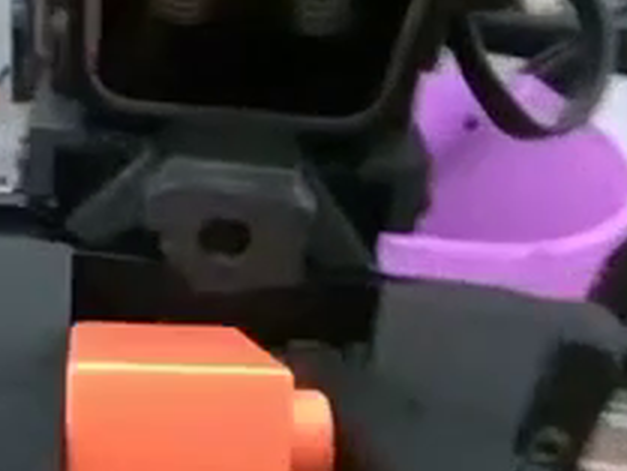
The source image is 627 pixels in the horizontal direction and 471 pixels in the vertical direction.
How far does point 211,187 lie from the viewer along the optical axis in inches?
4.96

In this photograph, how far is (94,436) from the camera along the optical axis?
0.261ft

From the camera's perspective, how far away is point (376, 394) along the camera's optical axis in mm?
93

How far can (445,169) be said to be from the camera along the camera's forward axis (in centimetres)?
51.6

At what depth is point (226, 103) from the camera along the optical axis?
135mm

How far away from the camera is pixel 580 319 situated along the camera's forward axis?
12.6 cm

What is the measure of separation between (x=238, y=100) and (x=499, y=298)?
4.3cm

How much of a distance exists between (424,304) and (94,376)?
0.05 meters

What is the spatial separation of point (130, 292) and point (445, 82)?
39.3cm

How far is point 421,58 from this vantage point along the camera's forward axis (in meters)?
0.13

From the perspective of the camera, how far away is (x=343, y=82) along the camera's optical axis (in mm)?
135

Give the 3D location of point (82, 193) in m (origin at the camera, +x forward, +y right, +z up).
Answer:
(0.135, -0.033, 0.006)

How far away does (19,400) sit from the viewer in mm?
85

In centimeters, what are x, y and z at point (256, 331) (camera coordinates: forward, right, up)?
(13.9, -0.8, -1.3)

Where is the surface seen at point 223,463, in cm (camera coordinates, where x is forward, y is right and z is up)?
(8.2, -0.8, -1.9)

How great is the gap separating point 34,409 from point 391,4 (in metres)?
0.07

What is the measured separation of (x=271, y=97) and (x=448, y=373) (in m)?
0.04
